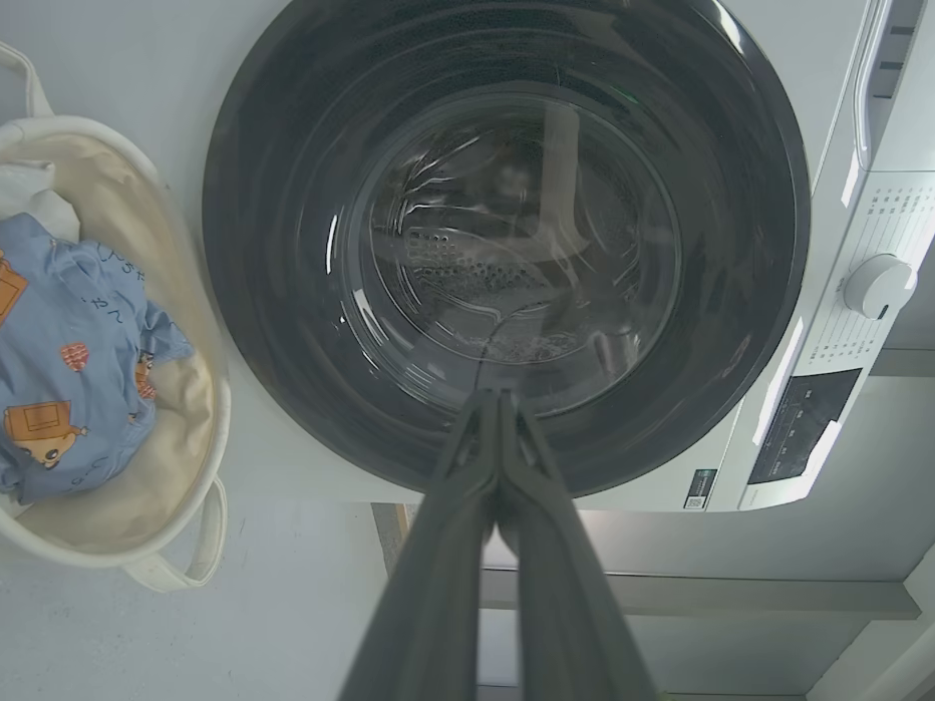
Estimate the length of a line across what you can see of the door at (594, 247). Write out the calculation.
Actual size ≈ 47.4 cm
Edges: (207, 247), (807, 247)
Size in pixels = 807 - 207 = 600 px
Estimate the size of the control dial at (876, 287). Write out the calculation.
Actual size ≈ 5.4 cm
Edges: (861, 315), (894, 256)
Size in pixels = sqrt((894 - 861)^2 + (315 - 256)^2) = 68 px
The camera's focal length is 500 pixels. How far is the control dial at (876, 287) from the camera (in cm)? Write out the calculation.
Depth = focal length * actual size / size in pixels = 500 * 5.4 / 68 = 39.7 cm
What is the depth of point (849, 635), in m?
2.181
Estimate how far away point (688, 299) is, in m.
0.442
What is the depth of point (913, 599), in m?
1.989
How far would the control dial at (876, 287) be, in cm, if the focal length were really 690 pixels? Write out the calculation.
Depth = focal length * actual size / size in pixels = 690 * 5.4 / 68 = 54.8 cm
